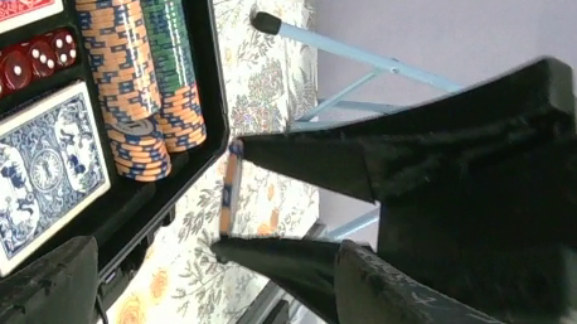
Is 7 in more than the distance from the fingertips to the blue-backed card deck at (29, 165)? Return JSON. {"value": true}
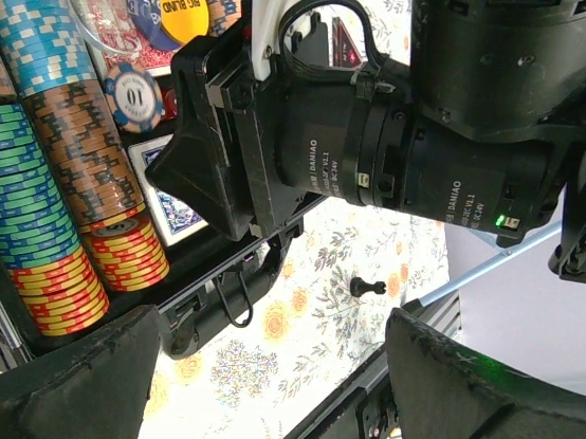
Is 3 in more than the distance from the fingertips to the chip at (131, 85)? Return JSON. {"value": false}
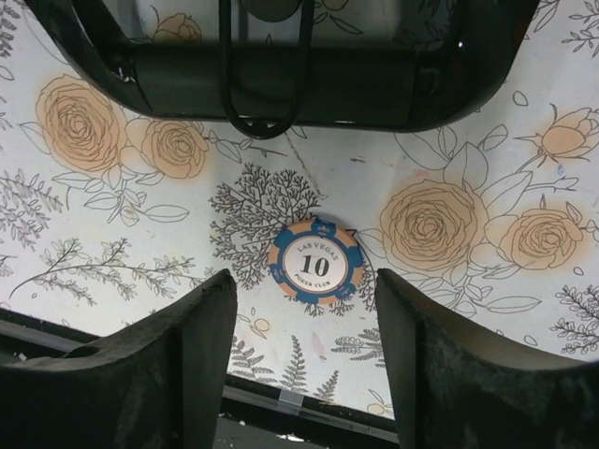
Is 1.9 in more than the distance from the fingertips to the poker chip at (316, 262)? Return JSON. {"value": true}
